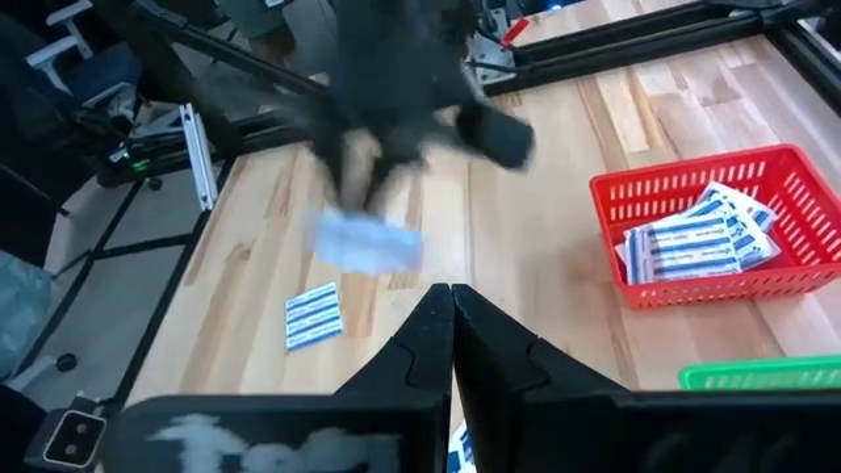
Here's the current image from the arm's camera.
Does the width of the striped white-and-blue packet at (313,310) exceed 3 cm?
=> Yes
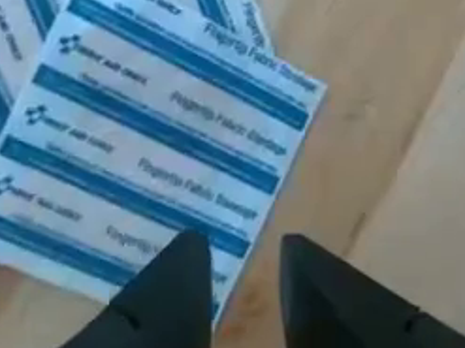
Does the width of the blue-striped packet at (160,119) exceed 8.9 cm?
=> No
